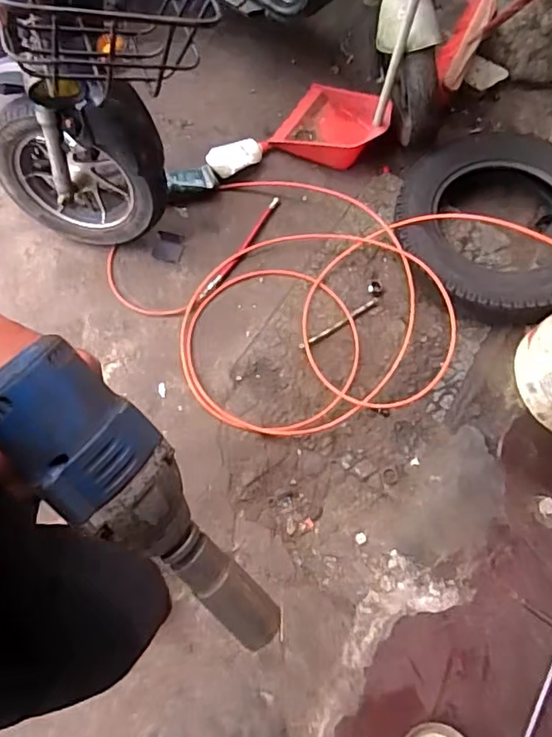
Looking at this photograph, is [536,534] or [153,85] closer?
[153,85]

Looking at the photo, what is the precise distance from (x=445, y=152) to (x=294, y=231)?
19.63 inches

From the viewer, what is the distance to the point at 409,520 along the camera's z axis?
1219 mm

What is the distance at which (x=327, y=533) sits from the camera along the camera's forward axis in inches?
48.83

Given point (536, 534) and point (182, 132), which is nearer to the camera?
point (536, 534)

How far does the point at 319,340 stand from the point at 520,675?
736 mm

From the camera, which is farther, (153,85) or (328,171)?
(328,171)

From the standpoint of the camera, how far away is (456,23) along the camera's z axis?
5.208ft

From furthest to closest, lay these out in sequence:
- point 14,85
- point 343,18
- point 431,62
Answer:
point 343,18
point 431,62
point 14,85

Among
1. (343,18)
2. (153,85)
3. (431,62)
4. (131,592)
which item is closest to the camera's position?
(131,592)

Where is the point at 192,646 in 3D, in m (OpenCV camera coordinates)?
(-0.157, 0.494, 1.142)

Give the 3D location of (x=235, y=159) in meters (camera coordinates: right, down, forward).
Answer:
(-0.109, -0.573, 1.458)

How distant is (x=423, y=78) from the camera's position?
1.334 metres

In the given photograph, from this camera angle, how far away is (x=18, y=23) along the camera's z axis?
0.830m

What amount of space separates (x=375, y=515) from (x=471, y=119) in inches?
40.66

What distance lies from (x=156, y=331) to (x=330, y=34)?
3.254ft

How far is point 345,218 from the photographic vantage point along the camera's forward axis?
1456 millimetres

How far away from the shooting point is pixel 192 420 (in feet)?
4.200

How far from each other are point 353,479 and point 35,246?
959 millimetres

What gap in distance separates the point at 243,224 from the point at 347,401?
1.715 ft

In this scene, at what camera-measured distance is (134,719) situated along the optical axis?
3.611 feet

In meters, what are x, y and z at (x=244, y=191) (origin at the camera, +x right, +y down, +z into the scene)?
(-0.084, -0.483, 1.459)

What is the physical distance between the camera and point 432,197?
162.7 centimetres
